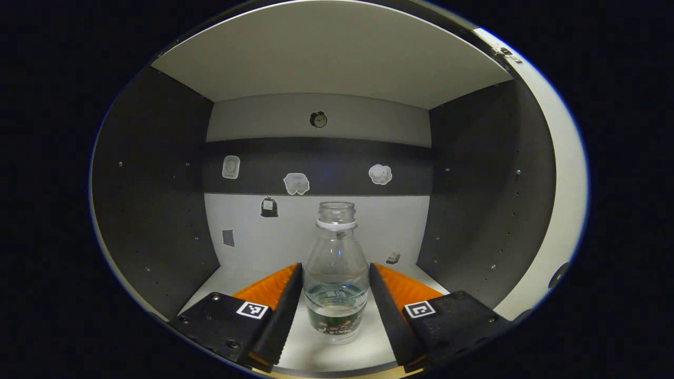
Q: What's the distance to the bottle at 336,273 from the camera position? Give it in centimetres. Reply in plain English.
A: Estimated at 11.5 cm.
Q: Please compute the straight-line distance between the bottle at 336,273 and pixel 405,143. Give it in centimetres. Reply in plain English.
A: About 29.1 cm, straight-line.
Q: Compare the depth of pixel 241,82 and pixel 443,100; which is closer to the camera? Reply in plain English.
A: The closer one is pixel 241,82.
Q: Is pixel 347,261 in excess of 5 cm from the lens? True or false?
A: true
